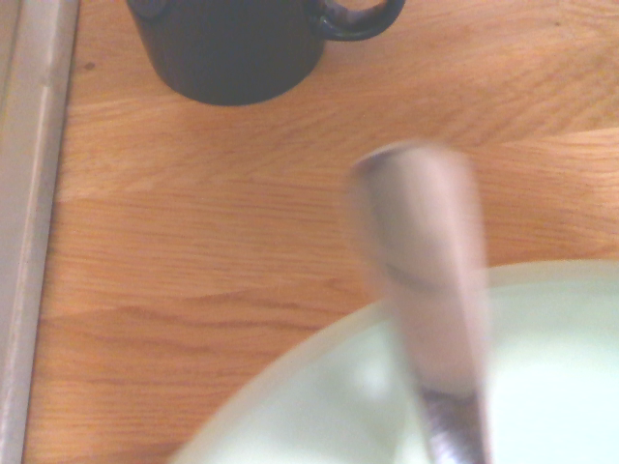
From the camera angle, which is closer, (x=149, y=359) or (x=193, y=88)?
(x=149, y=359)

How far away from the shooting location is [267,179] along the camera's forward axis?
246 mm

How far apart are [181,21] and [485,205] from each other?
0.14 metres

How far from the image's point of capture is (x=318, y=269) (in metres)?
0.23

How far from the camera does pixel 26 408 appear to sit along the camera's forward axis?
20.1 cm

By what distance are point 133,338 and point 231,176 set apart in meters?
0.08

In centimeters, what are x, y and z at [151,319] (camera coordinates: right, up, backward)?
(-5.9, -3.5, -21.8)

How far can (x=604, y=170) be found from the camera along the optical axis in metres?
0.24

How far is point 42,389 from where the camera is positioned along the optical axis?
207 mm

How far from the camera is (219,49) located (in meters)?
0.24

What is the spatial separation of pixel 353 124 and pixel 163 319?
11.5 cm

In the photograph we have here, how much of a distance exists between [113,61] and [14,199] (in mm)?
83

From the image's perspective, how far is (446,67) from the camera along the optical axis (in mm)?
271

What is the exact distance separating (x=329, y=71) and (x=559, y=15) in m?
0.12

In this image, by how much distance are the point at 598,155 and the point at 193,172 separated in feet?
0.55

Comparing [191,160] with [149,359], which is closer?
[149,359]

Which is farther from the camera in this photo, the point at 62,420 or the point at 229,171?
the point at 229,171

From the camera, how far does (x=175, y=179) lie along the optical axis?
24.7 centimetres

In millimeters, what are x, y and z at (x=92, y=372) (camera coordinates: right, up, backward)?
(-77, -52, -210)

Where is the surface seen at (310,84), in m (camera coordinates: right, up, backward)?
(0.000, 0.065, -0.269)

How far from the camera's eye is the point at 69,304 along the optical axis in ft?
0.73
